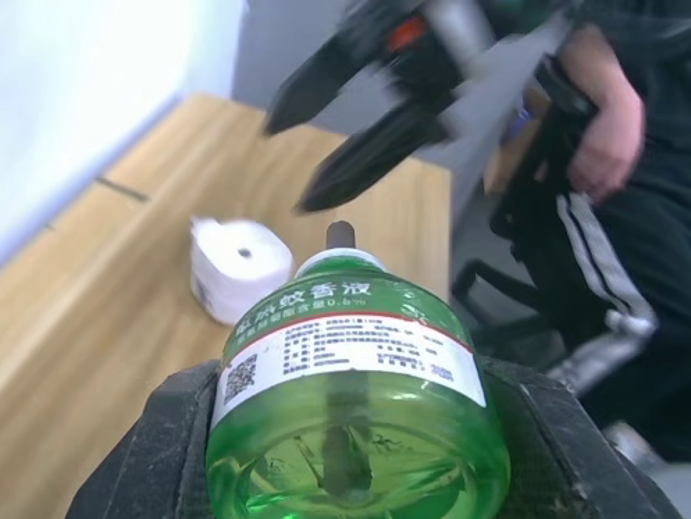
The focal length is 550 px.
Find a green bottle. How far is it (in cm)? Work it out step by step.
Pixel: (358, 452)
Opposite edges: (206, 465), (477, 368)
Size in pixels = sqrt((477 - 206)**2 + (465 - 368)**2) = 288 px
Real size ~ 4.0 cm
Distance = focal length * real size / size in pixels = 550 * 4.0 / 288 = 7.6 cm
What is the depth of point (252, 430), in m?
0.071
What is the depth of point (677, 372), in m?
0.894
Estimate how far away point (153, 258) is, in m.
0.364
